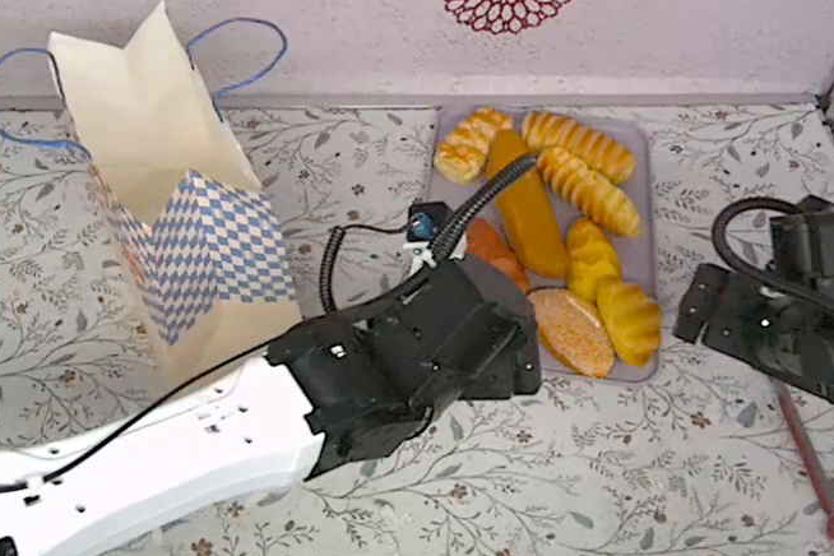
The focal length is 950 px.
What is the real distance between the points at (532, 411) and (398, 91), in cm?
48.8
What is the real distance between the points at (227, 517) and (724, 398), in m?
0.514
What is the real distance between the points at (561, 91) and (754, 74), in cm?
25.5
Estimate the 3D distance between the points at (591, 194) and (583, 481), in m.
0.323
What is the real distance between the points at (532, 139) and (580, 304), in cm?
25.4
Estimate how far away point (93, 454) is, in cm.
47.3
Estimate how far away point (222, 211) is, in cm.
84.0
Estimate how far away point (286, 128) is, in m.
1.218
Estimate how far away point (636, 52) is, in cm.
124.8
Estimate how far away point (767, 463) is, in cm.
92.8
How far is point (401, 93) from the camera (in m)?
1.277
